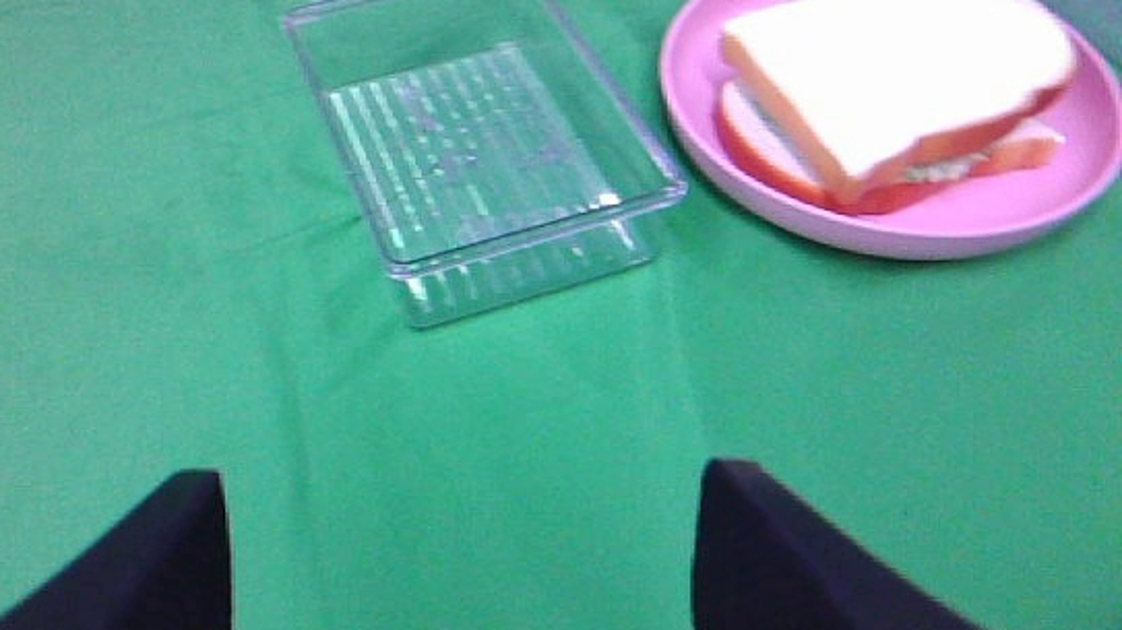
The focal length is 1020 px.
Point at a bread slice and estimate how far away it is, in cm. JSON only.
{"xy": [895, 71], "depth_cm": 47.1}
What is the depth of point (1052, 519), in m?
0.377
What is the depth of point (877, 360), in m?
0.425
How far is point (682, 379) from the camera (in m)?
0.423
